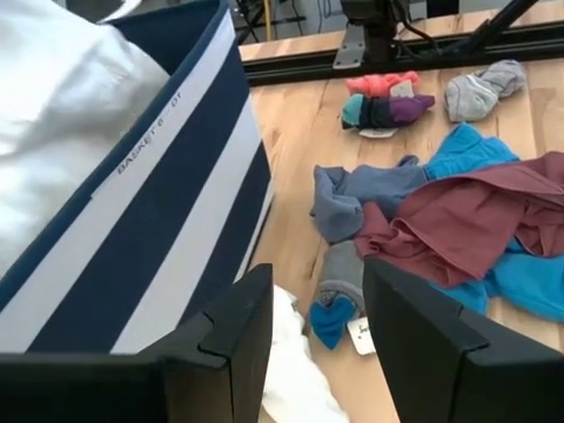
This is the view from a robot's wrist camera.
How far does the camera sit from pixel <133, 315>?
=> It's 0.285 m away.
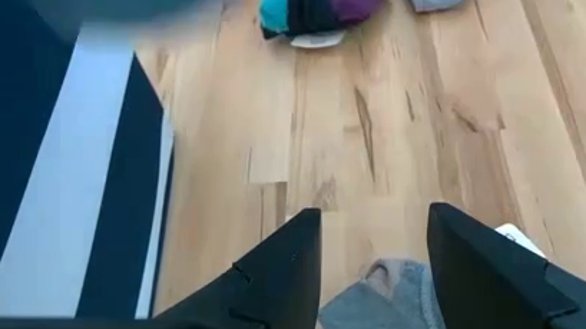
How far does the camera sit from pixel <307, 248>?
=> It's 0.081 m away.
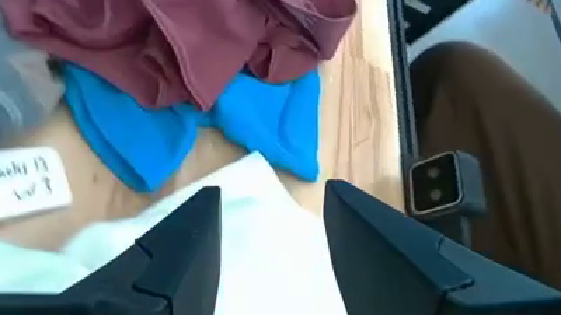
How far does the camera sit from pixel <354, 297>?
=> It's 0.092 m away.
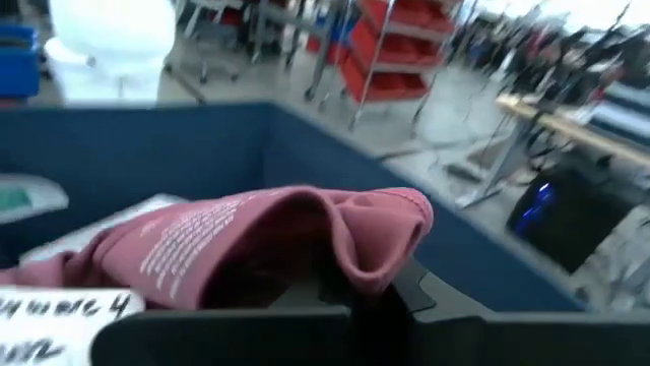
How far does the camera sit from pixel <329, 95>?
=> It's 3.310 m away.
